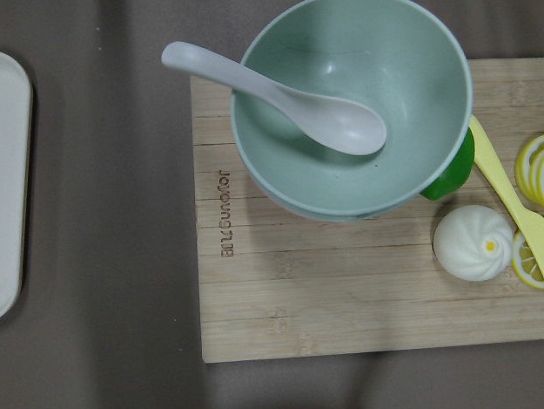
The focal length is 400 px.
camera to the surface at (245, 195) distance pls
Approximately 0.331 m.
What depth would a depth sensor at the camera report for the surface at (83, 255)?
Approximately 0.333 m.
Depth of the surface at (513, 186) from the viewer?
Approximately 0.341 m.
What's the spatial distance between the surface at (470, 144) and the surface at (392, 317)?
Approximately 0.151 m.
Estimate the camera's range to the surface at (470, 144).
Approximately 0.295 m.
